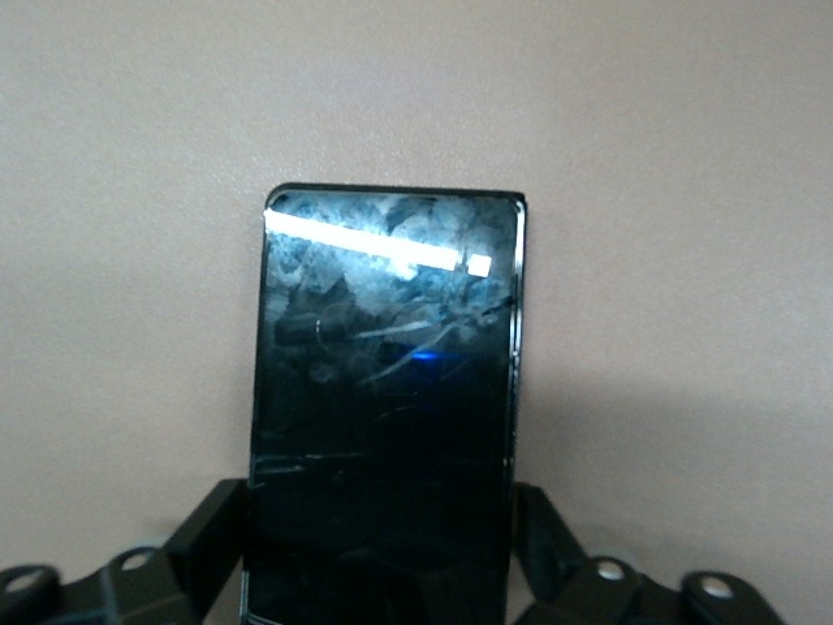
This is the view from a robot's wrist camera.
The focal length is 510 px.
* **the phone at x=388, y=378 position wrt fingertips:** Right 0.002 m, then up 0.046 m, then back 0.024 m
